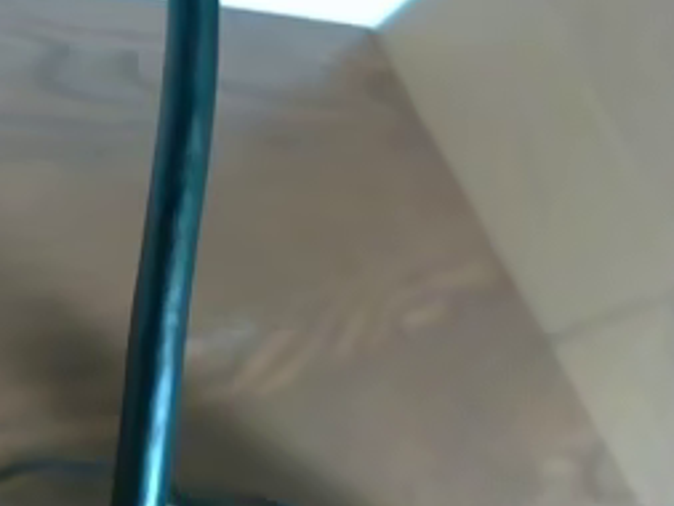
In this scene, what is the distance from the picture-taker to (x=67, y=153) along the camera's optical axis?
0.569 metres

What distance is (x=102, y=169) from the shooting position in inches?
23.24

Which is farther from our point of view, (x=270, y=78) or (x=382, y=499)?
(x=270, y=78)

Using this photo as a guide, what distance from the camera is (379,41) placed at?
107.3 cm

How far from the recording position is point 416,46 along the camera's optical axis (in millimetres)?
1042

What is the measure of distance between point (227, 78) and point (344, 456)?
1.142ft

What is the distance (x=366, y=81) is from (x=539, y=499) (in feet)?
1.536

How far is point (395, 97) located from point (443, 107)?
0.055m

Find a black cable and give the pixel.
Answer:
(174, 211)

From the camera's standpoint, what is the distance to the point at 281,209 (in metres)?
0.737

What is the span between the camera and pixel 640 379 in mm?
958

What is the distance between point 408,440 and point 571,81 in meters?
0.445

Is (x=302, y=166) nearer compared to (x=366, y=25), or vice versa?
(x=302, y=166)

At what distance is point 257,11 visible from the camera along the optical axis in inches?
34.77

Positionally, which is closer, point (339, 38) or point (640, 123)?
point (640, 123)

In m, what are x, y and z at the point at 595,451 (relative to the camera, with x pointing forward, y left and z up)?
(0.967, -0.259, -0.207)

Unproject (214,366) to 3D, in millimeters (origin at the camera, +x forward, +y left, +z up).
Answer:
(580, 84, -76)

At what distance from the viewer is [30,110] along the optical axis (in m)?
0.562
